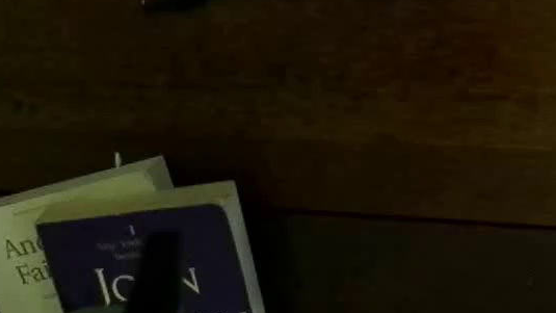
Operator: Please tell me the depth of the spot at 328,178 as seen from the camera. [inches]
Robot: approx. 15.7 in
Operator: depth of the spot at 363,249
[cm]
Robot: approx. 40.1 cm
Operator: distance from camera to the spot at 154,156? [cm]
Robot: approx. 42.5 cm
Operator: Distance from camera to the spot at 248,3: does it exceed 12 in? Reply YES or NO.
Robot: YES
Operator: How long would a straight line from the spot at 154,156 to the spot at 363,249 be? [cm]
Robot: approx. 12.6 cm
